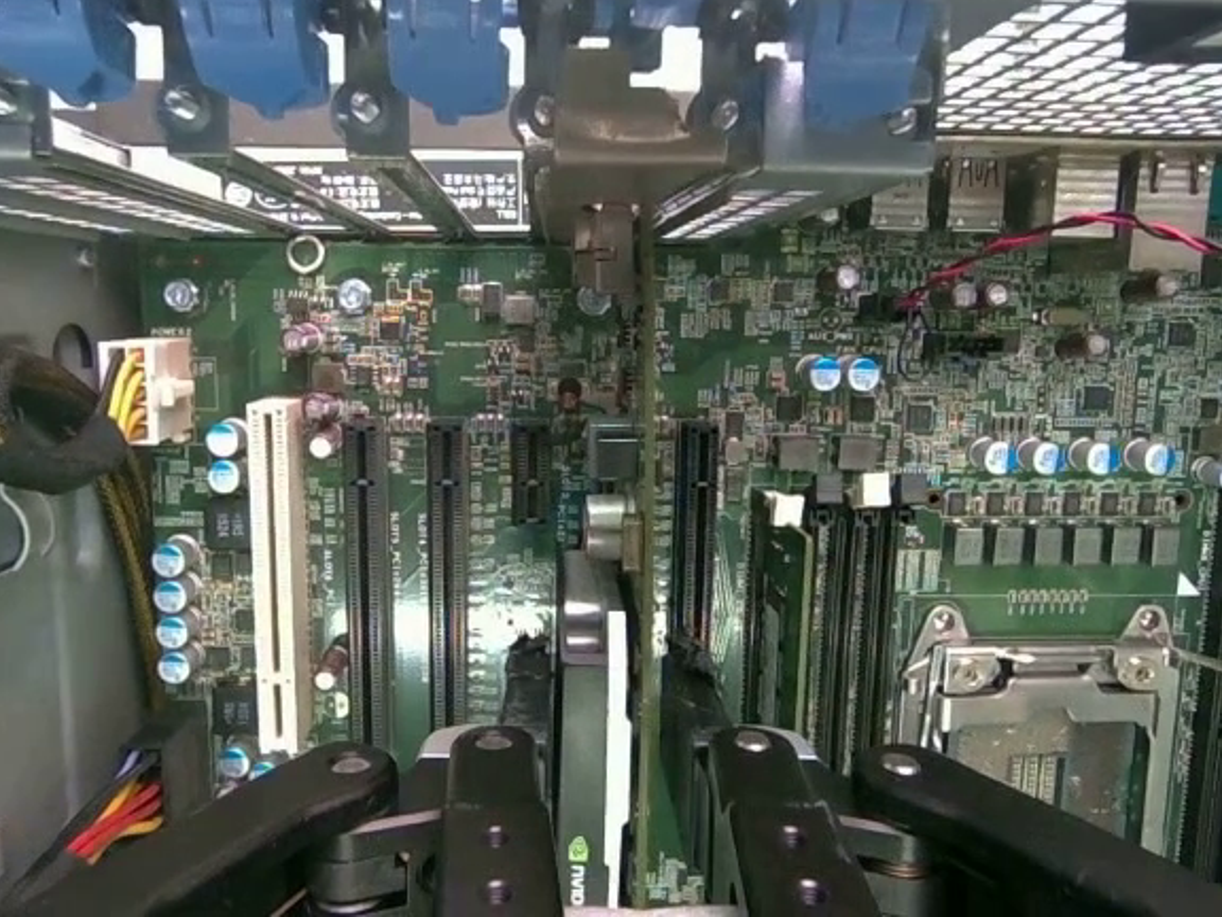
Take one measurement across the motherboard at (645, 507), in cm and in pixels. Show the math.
Real span: about 27.3 cm
Edge pixels: (155, 470), (1212, 551)
Span in the image = sqrt((1212 - 155)^2 + (551 - 470)^2) = 1060 px
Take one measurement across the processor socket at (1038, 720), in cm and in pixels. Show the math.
Real span: about 7.7 cm
Edge pixels: (896, 711), (1173, 730)
Span in the image = sqrt((1173 - 896)^2 + (730 - 711)^2) = 278 px
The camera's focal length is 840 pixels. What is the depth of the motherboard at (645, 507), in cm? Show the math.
Depth = focal length * real span / span in the image = 840 * 27.3 / 1060 = 21.6 cm
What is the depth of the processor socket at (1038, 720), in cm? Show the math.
Depth = focal length * real span / span in the image = 840 * 7.7 / 278 = 23.3 cm
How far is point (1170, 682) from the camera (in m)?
0.220
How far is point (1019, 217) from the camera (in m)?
0.190
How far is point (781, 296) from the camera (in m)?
0.205
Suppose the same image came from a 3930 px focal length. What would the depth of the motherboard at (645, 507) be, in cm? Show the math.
Depth = focal length * real span / span in the image = 3930 * 27.3 / 1060 = 101.2 cm
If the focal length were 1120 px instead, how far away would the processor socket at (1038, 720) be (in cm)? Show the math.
Depth = focal length * real span / span in the image = 1120 * 7.7 / 278 = 31.0 cm
